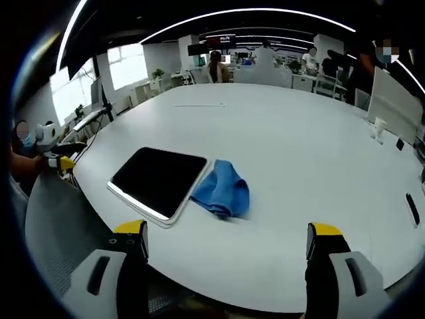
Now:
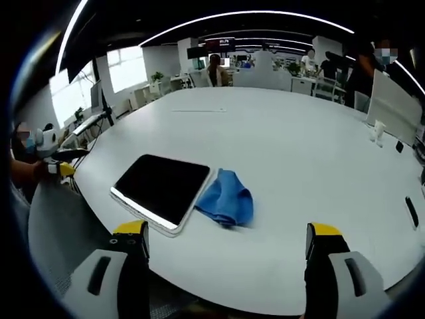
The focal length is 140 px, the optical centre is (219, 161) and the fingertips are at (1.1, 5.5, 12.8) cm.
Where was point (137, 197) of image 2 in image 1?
[133, 190]
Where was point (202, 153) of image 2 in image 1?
[201, 146]
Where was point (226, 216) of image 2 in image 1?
[221, 206]
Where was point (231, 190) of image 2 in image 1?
[227, 181]
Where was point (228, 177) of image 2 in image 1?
[224, 167]
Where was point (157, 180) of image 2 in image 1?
[153, 172]
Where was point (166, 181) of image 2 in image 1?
[163, 173]
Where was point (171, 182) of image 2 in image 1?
[168, 174]
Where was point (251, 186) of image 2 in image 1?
[248, 179]
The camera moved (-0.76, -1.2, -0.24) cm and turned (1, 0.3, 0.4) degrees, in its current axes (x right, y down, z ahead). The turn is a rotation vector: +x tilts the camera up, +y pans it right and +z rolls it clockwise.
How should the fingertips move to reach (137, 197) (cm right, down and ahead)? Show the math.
Match in image 1: (133, 190)
Lens distortion: too large to triangulate
Depth by eye ~ 25.1 cm
Right of the camera ~ -17.3 cm
Down from the camera ~ 7.5 cm
Offset = (right, down, depth) - fingertips = (-17.3, 7.5, 25.1) - (1.1, 5.5, 12.8) = (-18.4, 2.0, 12.3) cm
If I closed now, would that point be between the fingertips? no
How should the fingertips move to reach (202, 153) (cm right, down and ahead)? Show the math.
Match in image 1: (201, 146)
Lens distortion: small
Corrected for the turn = (201, 146) rotated by (-1, -0.3, -0.4) degrees = (200, 149)
Disparity in y = 149 - 153 = -4 px, too small to triangulate
Depth by eye ~ 36.0 cm
Right of the camera ~ -4.6 cm
Down from the camera ~ -1.9 cm
Offset = (right, down, depth) - fingertips = (-4.6, -1.9, 36.0) - (1.1, 5.5, 12.8) = (-5.7, -7.4, 23.2) cm
If I closed now, would that point be between the fingertips? no
